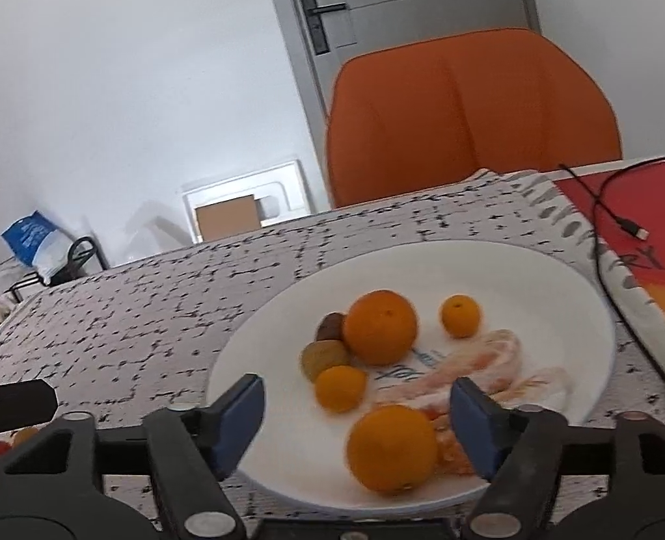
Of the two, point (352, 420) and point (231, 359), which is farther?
point (231, 359)

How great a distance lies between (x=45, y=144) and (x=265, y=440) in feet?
6.531

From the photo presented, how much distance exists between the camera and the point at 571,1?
1143 millimetres

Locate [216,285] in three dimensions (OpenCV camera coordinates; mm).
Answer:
(-106, 14, 437)

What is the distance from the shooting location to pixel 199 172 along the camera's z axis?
1761 mm

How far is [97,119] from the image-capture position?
167.6cm

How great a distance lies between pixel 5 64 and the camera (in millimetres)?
1563

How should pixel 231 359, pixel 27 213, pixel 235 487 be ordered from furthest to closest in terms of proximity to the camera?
pixel 27 213, pixel 231 359, pixel 235 487

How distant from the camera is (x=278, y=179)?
5.695 ft

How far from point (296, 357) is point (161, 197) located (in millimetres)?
1690

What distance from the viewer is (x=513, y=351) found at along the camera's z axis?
0.224m

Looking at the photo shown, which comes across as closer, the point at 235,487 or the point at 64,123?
the point at 235,487

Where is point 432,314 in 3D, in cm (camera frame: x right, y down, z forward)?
(6.1, 2.7, 29.3)

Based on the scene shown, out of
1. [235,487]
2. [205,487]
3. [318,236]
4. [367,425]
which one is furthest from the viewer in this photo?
[318,236]

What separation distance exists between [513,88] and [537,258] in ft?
1.852

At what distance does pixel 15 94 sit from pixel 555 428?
2200 millimetres

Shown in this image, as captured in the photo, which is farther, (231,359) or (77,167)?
(77,167)

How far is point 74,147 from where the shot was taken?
173.0 centimetres

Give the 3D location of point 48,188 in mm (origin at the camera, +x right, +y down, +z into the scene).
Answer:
(-1218, -348, 1807)

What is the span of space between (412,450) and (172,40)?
1742 millimetres

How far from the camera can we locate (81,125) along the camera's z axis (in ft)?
5.540

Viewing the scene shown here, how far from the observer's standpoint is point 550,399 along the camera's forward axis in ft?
0.599

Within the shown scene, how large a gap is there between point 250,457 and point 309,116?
1575mm
